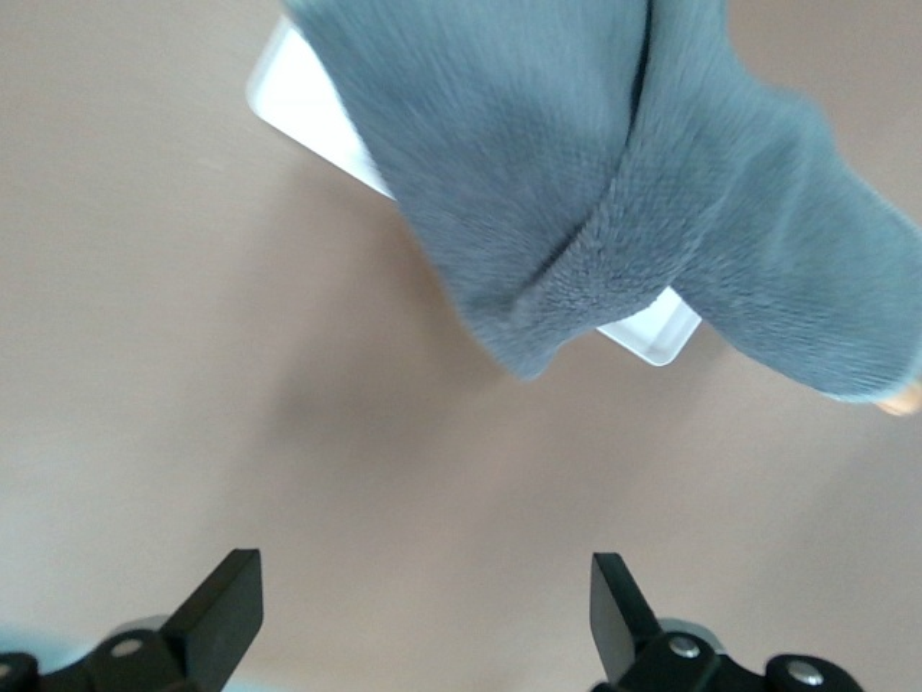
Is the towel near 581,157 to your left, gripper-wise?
nope
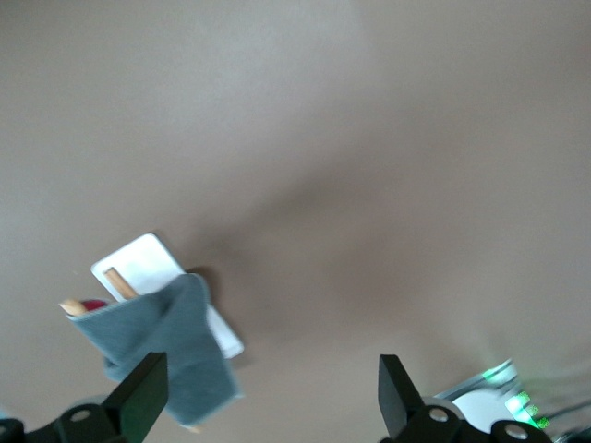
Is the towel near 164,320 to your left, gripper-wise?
yep
